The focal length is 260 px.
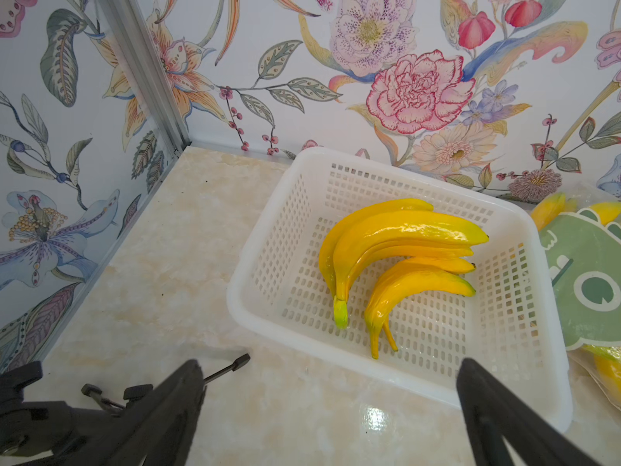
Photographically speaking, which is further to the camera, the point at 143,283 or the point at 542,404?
the point at 143,283

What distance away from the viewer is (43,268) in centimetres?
37.5

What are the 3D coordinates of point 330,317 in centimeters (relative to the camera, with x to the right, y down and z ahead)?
(3.0, 11.0, 36.8)

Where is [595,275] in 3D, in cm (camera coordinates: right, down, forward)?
(34.6, 4.8, 28.8)

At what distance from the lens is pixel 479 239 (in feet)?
0.97

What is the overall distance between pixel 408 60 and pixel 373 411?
44.4 centimetres

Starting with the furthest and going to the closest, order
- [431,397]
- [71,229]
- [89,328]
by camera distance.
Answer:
1. [71,229]
2. [89,328]
3. [431,397]

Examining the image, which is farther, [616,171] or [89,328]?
[616,171]

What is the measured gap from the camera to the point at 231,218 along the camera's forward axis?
1.476 ft

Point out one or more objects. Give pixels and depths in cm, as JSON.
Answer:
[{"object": "white basket", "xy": [406, 379], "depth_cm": 23.8}]

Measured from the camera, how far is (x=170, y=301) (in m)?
0.38

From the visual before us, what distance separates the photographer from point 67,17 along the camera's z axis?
339 millimetres

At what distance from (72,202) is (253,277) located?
296 mm

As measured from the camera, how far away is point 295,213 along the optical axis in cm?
38.9

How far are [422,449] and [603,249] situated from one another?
0.32 metres

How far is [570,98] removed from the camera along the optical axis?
13.91 inches

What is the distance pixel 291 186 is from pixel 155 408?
0.30 meters

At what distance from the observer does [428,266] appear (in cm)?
34.5
